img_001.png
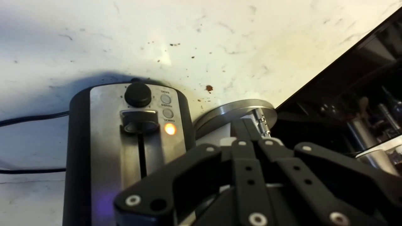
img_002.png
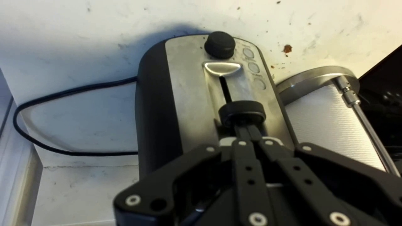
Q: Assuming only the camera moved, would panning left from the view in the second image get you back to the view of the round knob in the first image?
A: no
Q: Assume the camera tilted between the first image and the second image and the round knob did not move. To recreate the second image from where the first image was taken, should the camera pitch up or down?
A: down
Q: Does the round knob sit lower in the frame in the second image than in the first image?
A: no
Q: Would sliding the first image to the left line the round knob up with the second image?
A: no
